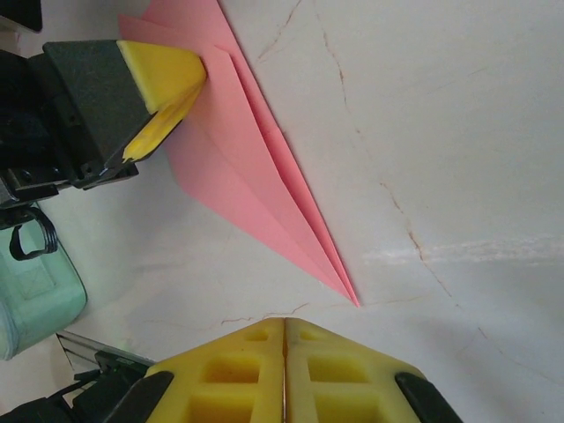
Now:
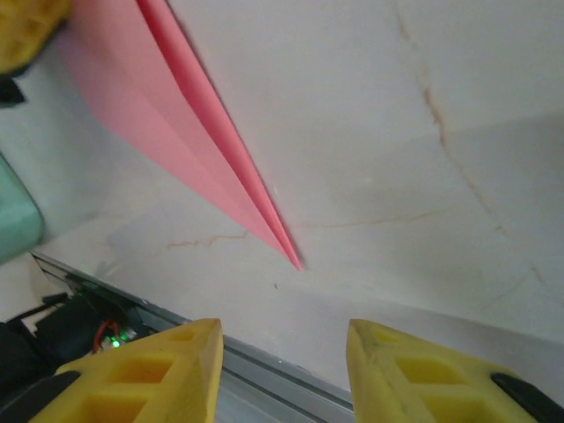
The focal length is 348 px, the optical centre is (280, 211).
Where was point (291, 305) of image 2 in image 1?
hidden
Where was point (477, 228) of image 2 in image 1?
[446, 306]
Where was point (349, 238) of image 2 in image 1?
[370, 313]
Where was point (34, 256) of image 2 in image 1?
[59, 336]
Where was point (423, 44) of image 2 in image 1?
[407, 211]
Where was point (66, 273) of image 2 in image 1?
[96, 351]
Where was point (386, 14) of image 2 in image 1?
[387, 195]
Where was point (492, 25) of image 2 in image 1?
[437, 208]
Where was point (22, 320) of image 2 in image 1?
[63, 396]
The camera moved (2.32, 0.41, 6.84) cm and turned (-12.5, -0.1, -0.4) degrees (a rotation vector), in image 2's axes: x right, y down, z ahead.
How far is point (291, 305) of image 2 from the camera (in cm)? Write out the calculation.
Match in image 1: hidden, so can't triangulate
Depth ≈ 15.2 cm
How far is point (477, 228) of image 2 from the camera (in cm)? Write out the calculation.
Match in image 1: (446, 306)
Lens distortion: small
With the camera's turn undone = (446, 306) rotated by (12.5, 0.1, 0.4) degrees = (441, 229)
Shift in x = 441 - 477 = -36 px
Pixels from centre = 441 - 280 = 161 px
Depth = (focal length * move right - pixels from centre * move ahead) / shift = (348 * 2.32 - 161 * 6.84) / (-36) = (807.36 - 1101.24) / (-36) = -293.88 / (-36) = 8.2 cm
